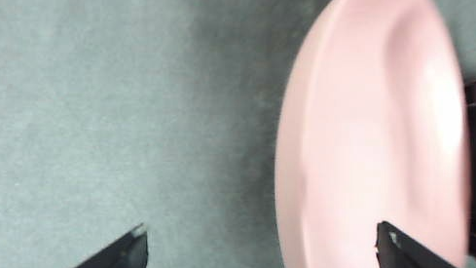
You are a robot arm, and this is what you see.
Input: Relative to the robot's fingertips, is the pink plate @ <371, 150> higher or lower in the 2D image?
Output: In the 2D image, the pink plate @ <371, 150> appears higher than the robot's fingertips.
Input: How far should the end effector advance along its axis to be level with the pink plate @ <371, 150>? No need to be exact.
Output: Still 5 inches.
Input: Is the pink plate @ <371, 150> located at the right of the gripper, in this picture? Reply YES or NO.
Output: YES.
